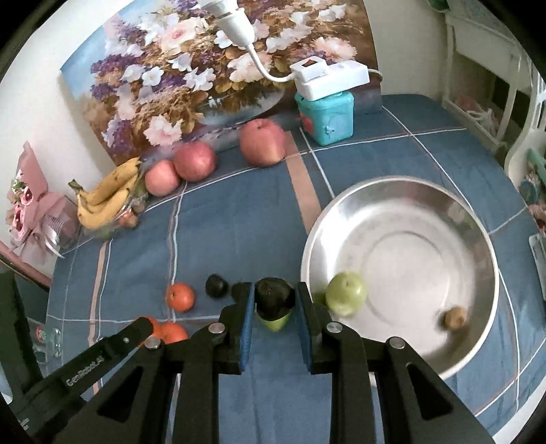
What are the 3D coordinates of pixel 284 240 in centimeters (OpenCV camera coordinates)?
(1.4, 0.7, 24.7)

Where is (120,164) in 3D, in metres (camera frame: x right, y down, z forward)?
(-0.336, -0.156, 0.354)

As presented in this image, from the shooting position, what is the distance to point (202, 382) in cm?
4.8

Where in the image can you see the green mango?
[274, 322]

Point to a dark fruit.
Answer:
[274,297]

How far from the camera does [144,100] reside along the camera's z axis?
271 millimetres

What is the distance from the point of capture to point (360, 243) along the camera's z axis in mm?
222

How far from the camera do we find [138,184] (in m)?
0.333

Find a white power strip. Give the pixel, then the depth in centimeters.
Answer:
(329, 77), 22.5 centimeters

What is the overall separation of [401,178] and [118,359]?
0.311m

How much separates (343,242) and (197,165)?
25.6 centimetres

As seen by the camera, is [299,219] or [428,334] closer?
[428,334]

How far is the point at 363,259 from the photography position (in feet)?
0.700

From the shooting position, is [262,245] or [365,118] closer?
[262,245]

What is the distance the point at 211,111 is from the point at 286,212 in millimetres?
238

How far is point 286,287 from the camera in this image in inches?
4.55

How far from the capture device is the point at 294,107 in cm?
33.1

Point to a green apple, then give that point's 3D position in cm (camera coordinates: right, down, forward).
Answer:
[345, 292], at (6.0, 4.7, 15.9)

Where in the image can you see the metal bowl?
(403, 205)

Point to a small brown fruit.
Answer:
(455, 317)

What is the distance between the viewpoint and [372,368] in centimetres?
6.3

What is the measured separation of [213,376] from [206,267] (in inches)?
8.53

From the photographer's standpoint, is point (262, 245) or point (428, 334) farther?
point (262, 245)
